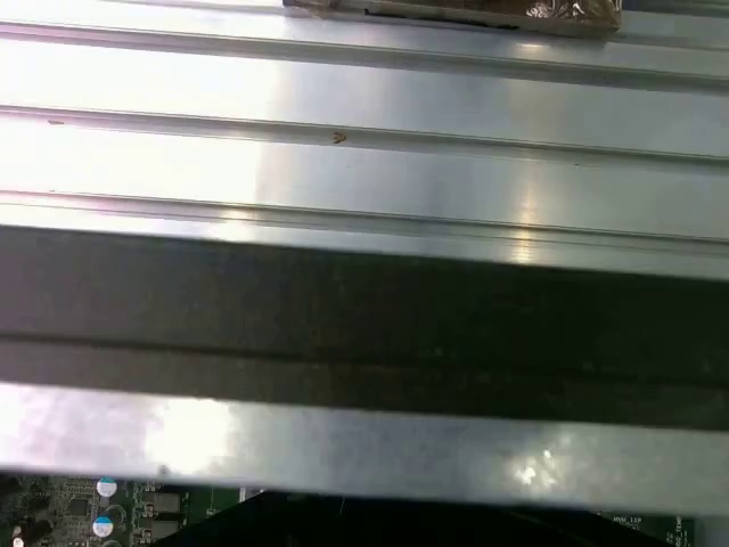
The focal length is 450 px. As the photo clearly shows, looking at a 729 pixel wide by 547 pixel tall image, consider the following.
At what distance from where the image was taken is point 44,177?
20.7 centimetres

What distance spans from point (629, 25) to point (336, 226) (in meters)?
0.173

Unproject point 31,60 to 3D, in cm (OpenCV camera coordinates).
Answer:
(-15.3, -10.1, 20.7)

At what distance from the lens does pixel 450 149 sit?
216 mm

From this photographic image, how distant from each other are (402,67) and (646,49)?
0.119 m

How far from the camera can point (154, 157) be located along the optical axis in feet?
0.690

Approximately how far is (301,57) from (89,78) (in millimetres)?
99

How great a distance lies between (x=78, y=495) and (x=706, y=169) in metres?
0.315

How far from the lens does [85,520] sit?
17.7cm

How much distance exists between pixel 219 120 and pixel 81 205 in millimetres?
76

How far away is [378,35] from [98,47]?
0.131 meters

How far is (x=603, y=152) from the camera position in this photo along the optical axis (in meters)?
0.215

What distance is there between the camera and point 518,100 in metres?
0.215

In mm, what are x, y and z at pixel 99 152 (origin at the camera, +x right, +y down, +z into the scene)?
(-123, -59, 209)

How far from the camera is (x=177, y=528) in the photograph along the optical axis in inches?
6.76

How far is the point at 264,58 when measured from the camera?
21.2cm

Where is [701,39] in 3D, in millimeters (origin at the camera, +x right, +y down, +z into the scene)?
(166, -117, 219)

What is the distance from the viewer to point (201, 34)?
0.211 metres
